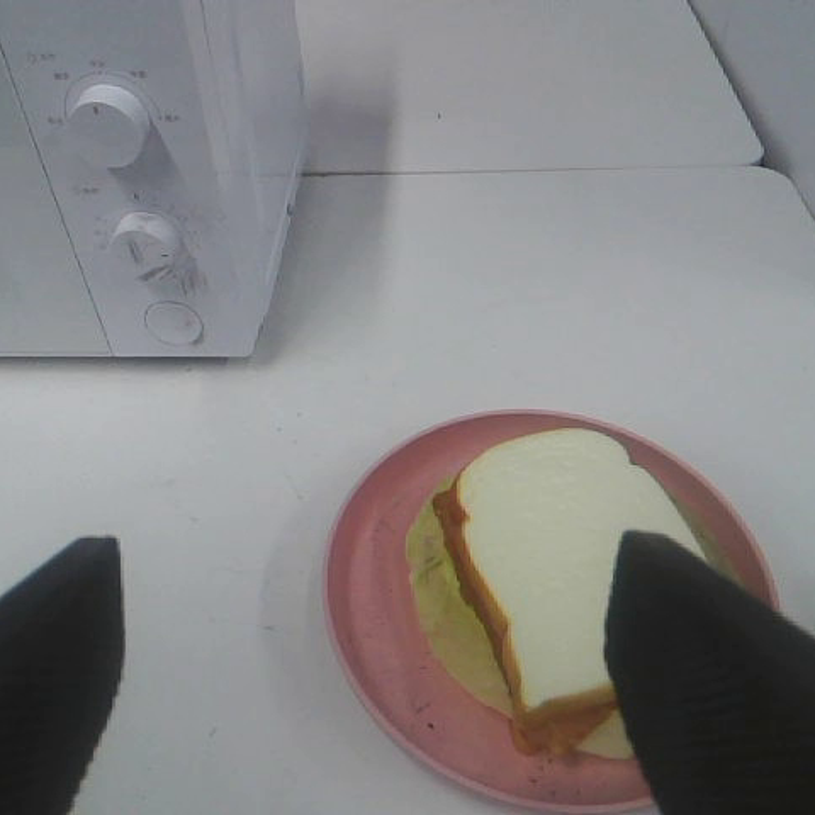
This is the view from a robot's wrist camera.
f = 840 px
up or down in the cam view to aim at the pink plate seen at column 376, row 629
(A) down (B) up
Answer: A
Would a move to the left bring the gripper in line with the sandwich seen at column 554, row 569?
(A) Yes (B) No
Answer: B
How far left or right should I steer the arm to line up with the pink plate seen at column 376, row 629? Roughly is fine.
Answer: 10 millimetres to the right
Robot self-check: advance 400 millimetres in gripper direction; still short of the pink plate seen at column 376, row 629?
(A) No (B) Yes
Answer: A
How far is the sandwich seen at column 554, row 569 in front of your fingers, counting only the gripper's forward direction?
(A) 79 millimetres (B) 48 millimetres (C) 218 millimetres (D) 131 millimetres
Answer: C
